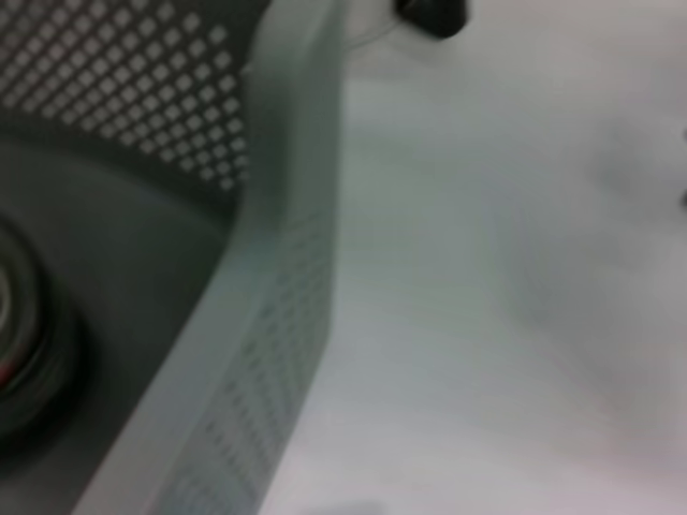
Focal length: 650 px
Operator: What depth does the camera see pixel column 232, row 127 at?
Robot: Approximately 0.243 m.
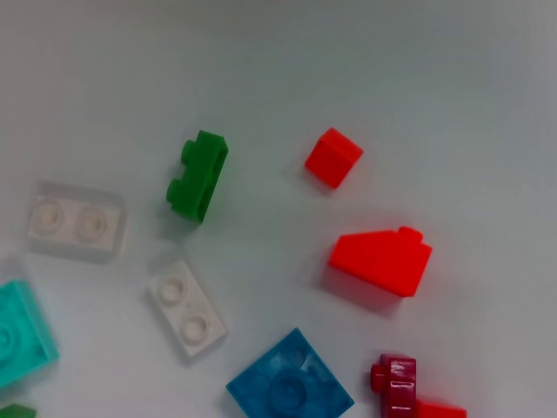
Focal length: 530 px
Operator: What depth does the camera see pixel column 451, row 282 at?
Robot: Approximately 0.198 m.
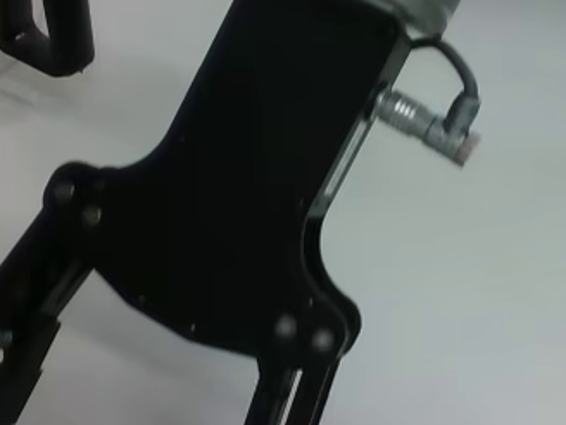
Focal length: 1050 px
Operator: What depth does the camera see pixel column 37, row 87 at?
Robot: Approximately 0.485 m.
